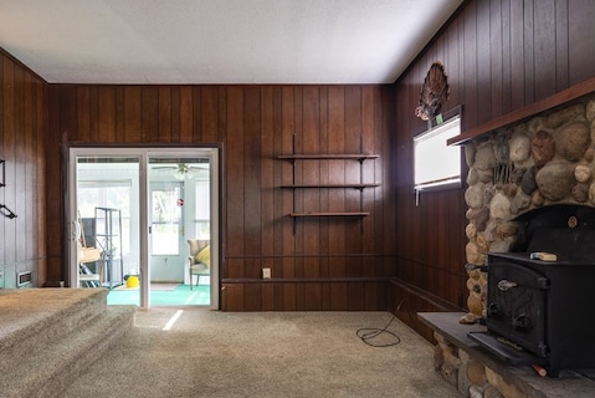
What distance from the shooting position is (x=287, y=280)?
4.60 m

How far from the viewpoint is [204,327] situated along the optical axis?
3.86 meters

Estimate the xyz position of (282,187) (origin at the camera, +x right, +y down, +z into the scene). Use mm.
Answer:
(-186, -132, 4620)

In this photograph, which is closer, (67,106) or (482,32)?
(482,32)

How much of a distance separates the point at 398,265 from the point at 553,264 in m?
2.88

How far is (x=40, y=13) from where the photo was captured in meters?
2.93

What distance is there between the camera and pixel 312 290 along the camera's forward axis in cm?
462

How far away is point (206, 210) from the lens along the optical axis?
473 cm

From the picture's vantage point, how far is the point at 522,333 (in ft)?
6.41

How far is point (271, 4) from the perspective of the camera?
9.66 ft

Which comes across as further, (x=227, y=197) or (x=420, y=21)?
(x=227, y=197)

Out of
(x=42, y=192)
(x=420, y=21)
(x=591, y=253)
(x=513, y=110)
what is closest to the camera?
(x=591, y=253)

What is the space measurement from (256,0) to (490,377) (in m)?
2.82

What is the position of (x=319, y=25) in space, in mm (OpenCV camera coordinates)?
(169, -1397, 3290)

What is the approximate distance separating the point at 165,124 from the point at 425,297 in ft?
11.0

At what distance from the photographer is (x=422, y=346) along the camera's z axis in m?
3.41

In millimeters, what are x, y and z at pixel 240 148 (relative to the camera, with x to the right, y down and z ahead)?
(-681, -584, 4622)

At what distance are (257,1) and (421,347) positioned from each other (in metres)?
3.02

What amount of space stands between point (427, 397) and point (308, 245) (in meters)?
2.40

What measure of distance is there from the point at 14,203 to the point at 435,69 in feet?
13.6

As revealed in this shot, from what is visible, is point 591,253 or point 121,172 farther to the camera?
point 121,172

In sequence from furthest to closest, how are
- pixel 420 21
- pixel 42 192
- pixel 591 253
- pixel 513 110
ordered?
pixel 42 192 → pixel 420 21 → pixel 513 110 → pixel 591 253

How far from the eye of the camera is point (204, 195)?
4.72 meters
